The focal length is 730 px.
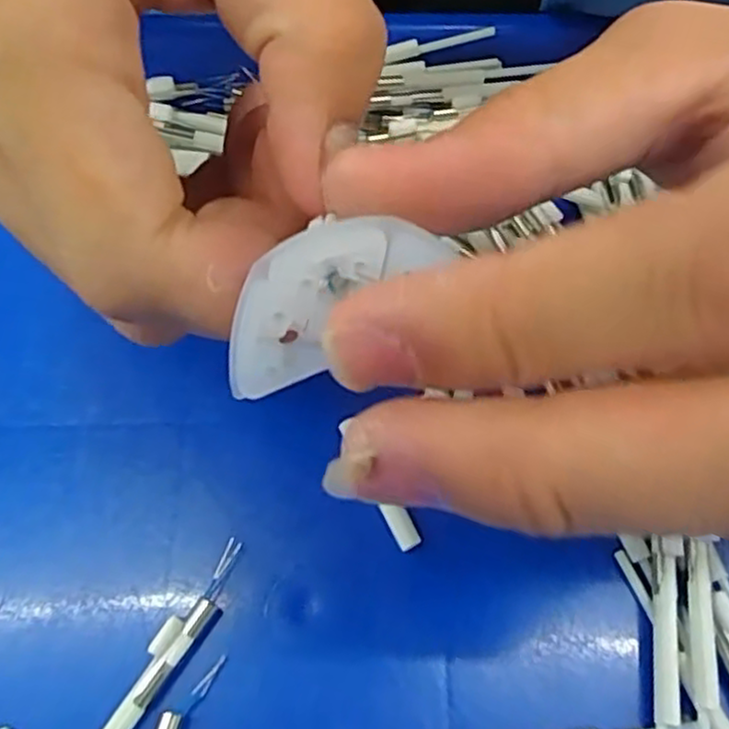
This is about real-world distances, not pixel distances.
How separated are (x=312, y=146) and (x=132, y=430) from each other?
0.335 ft

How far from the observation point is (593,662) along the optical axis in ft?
0.540

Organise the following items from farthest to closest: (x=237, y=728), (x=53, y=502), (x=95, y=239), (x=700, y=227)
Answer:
(x=53, y=502), (x=237, y=728), (x=95, y=239), (x=700, y=227)

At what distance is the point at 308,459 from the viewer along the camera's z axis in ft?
0.596

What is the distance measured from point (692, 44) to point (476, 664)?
0.129 meters

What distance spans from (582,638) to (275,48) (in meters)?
0.138

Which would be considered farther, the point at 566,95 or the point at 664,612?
the point at 664,612

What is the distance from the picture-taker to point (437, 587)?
0.170m

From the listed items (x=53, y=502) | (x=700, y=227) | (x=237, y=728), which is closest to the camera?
(x=700, y=227)

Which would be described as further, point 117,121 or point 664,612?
point 664,612

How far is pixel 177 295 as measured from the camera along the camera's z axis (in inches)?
4.11

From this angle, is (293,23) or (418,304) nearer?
(418,304)

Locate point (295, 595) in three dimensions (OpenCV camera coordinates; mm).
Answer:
(-16, 51, 171)

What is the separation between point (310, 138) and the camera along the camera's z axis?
4.50 inches

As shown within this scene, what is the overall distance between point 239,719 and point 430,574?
0.050 m

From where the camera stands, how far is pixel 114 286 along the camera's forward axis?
0.336 feet

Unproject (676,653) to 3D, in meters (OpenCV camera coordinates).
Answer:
(0.067, 0.061, 0.162)

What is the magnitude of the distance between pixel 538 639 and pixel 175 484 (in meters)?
0.090

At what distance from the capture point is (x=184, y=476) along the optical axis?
0.596 feet

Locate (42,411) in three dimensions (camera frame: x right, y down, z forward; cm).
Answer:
(-8.2, 1.1, 18.9)

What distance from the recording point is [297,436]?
183mm

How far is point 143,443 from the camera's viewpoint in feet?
0.610

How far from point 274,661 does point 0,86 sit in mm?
127
